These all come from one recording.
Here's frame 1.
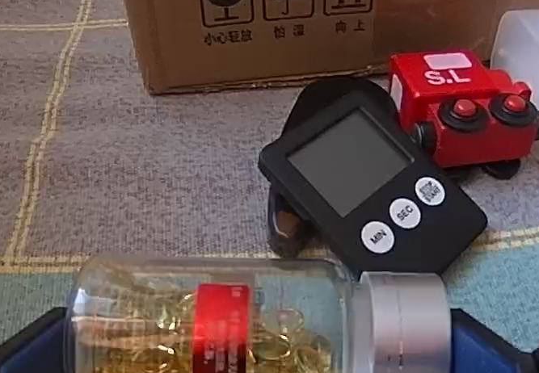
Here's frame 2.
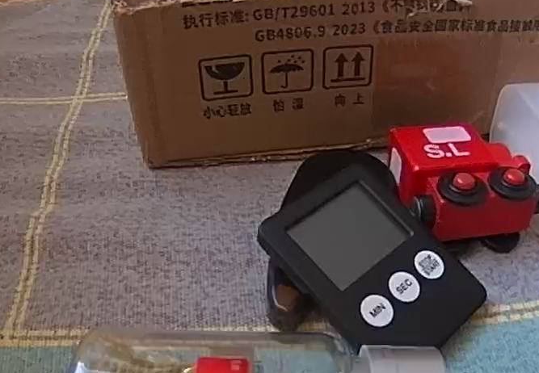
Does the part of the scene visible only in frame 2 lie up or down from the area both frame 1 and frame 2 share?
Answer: up
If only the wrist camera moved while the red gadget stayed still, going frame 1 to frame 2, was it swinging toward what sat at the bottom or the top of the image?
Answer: the top
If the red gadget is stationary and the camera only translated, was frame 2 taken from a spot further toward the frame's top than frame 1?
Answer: yes
